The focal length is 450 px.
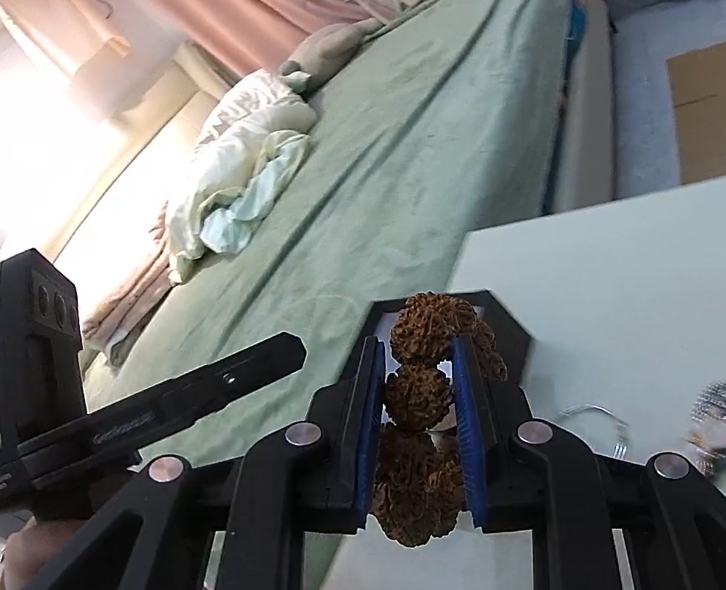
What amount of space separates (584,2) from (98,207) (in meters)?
2.136

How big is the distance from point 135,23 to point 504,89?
2577mm

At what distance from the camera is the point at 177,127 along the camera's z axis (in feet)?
7.162

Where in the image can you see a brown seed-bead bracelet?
(418,396)

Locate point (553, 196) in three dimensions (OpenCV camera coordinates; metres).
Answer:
(0.271, -0.137, 0.593)

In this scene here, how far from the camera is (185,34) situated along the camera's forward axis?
2206 millimetres

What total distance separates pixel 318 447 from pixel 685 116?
1142mm

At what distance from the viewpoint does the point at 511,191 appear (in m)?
0.489

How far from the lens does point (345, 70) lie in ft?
5.111

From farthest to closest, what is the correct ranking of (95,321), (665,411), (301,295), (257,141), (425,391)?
(95,321) → (257,141) → (301,295) → (665,411) → (425,391)

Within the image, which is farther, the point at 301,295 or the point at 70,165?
the point at 70,165

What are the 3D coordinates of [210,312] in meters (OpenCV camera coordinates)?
(-0.303, 0.040, 0.860)

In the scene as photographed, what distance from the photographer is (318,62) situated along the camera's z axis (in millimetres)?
1604

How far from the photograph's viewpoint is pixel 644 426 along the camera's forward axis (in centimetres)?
19.4

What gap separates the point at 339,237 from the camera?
1.990ft

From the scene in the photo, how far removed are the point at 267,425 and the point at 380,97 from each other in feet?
2.488

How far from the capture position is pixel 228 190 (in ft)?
3.546

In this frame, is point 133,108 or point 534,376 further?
point 133,108
